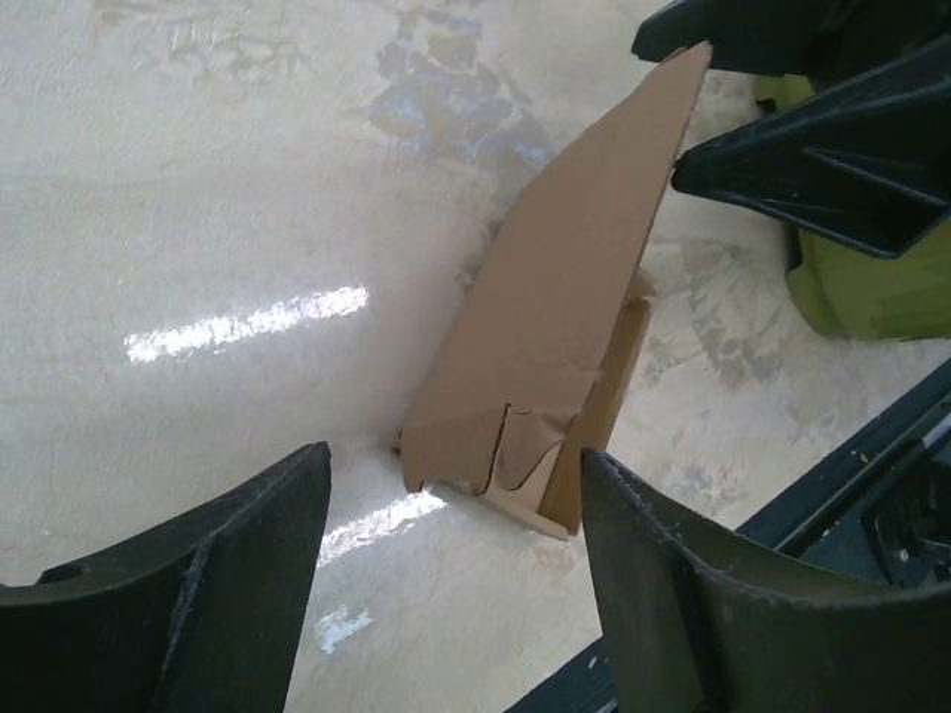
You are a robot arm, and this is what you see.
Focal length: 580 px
Prompt: Give the distance from the end effector fingertips to the thin brown cardboard paper box at pixel [523, 389].
Response: ~2.5 centimetres

